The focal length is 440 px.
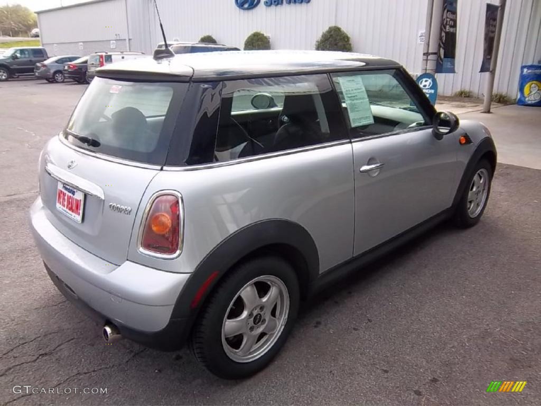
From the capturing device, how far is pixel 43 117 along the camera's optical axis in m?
11.5

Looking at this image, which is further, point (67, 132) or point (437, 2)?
point (437, 2)

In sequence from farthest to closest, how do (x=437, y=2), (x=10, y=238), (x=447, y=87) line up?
(x=447, y=87), (x=437, y=2), (x=10, y=238)

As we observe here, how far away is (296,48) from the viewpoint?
19.7 metres

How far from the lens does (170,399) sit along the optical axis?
2.18 metres

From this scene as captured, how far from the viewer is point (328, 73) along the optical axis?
2.65m

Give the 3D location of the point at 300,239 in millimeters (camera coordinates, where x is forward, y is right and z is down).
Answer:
(2357, 164, 195)

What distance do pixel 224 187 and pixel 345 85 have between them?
1.19m

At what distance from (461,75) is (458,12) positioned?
6.26 ft

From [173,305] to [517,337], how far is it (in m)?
2.07

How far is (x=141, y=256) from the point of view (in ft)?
6.41

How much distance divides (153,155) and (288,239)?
2.61 ft

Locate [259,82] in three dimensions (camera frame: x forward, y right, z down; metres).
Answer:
(2.33, -0.06, -0.64)

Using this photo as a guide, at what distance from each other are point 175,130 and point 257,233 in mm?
616

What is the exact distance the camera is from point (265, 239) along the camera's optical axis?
214 centimetres

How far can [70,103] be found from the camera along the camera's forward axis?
14.6 meters

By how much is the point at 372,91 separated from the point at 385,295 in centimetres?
142

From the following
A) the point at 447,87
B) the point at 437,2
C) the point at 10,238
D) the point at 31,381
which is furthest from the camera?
the point at 447,87

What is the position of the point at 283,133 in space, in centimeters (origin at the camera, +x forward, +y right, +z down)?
(244, 8, -39)

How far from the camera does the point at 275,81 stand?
2.41 m

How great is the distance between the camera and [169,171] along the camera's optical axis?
1.97 m

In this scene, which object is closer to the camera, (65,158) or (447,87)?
(65,158)

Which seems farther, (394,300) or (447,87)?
(447,87)
